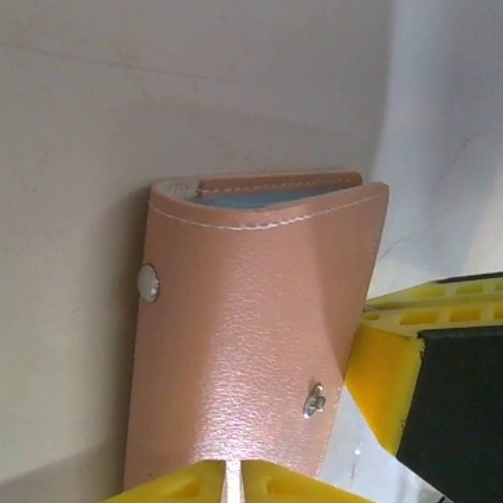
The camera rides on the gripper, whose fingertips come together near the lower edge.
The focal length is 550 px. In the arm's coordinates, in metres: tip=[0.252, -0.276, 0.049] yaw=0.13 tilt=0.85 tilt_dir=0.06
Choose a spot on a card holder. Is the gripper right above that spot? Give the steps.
Card holder: pixel (252, 318)
Spot straight below the gripper: (163, 439)
Offset right in the image ~ 0.019 m
Offset up in the image ~ 0.021 m
Image right, in the arm's axes = (cos(yaw), sin(yaw)) = (cos(0.13), sin(0.13)) = (0.992, 0.130)
Image up, in the arm's axes = (-sin(yaw), cos(yaw)) = (-0.130, 0.992)
Move = offset right * image right + offset up * image up = 0.019 * (0.992, 0.130) + 0.021 * (-0.130, 0.992) = (0.016, 0.023) m
Target = tip + move = (0.252, -0.276) + (0.016, 0.023) = (0.268, -0.253) m
Distance to move = sqrt(0.016**2 + 0.023**2) = 0.028 m
Lined up (within 0.02 m)? 0.028 >= 0.02, so no
